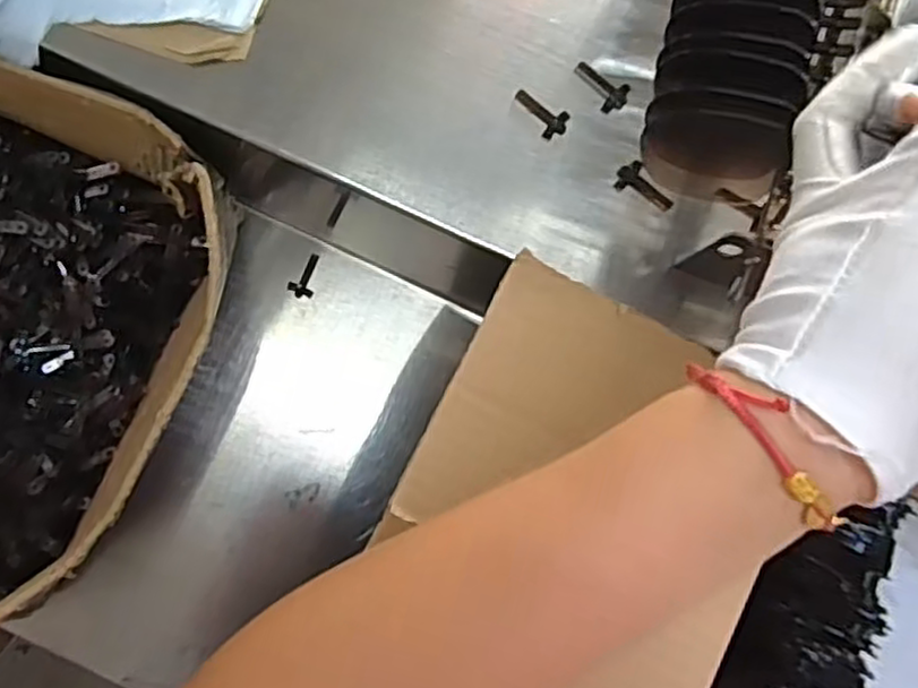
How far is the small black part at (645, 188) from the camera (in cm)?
38.8
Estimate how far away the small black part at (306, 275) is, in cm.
52.5
